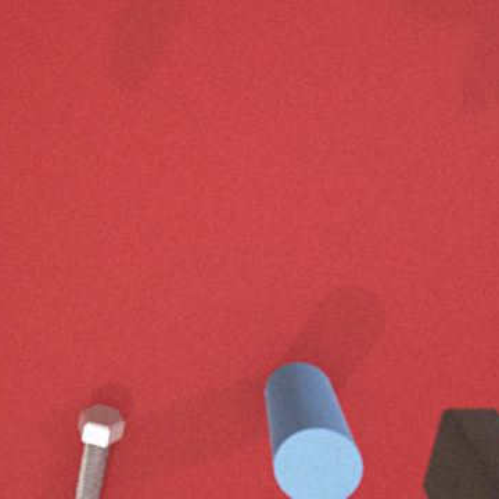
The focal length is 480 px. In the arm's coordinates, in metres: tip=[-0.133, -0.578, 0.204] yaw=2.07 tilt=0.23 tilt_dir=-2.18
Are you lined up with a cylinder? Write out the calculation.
Cylinder: at (309, 435)
Spot straight below the gripper: (186, 285)
Gap right in the picture ≈ 0.042 m
Gap up in the picture ≈ -0.032 m
Picture right, in the arm's axes = (cos(yaw), sin(yaw)) = (cos(2.07), sin(2.07)) = (-0.479, 0.878)
Picture up, in the arm's axes = (-sin(yaw), cos(yaw)) = (-0.878, -0.479)
Move = gap right × picture right + gap up × picture up = 0.042 × (-0.479, 0.878) + (-0.032) × (-0.878, -0.479) = (0.008, 0.052) m
Goal = tip + move = (-0.133, -0.578) + (0.008, 0.052) = (-0.125, -0.526) m
Distance to move = √(0.008² + 0.052²) = 0.053 m
Lined up (within 0.02 m)? 0.053 ≥ 0.02, so no
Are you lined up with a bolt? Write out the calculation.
Bolt: at (97, 435)
Spot straight below the gripper: (186, 285)
Gap right in the picture ≈ -0.032 m
Gap up in the picture ≈ -0.056 m
Picture right, in the arm's axes = (cos(yaw), sin(yaw)) = (cos(2.07), sin(2.07)) = (-0.479, 0.878)
Picture up, in the arm's axes = (-sin(yaw), cos(yaw)) = (-0.878, -0.479)
Move = gap right × picture right + gap up × picture up = -0.032 × (-0.479, 0.878) + (-0.056) × (-0.878, -0.479) = (0.064, -0.001) m
Goal = tip + move = (-0.133, -0.578) + (0.064, -0.001) = (-0.069, -0.579) m
Distance to move = √(0.064² + (-0.001)²) = 0.064 m
Lined up (within 0.02 m)? 0.064 ≥ 0.02, so no
